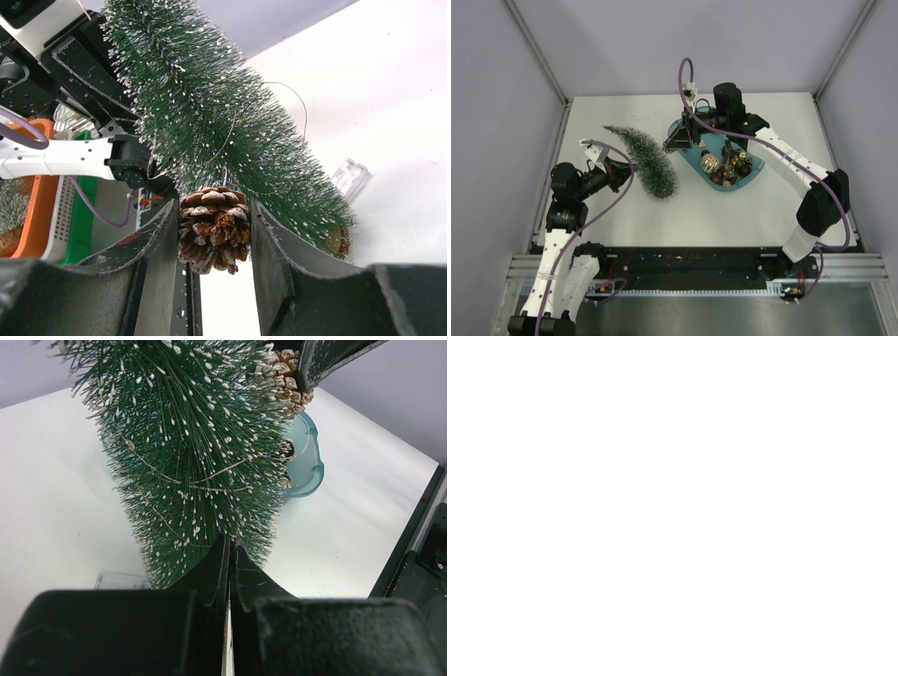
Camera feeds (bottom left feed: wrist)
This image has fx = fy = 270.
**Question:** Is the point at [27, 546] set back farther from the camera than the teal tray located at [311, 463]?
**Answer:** no

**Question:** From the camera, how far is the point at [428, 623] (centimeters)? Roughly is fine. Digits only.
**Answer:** 42

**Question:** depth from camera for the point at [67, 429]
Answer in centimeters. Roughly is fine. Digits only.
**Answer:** 51

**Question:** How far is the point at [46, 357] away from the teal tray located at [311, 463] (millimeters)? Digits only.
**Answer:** 544

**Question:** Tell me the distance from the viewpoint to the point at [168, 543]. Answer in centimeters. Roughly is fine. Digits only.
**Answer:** 18

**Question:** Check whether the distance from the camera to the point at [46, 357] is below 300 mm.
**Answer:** no

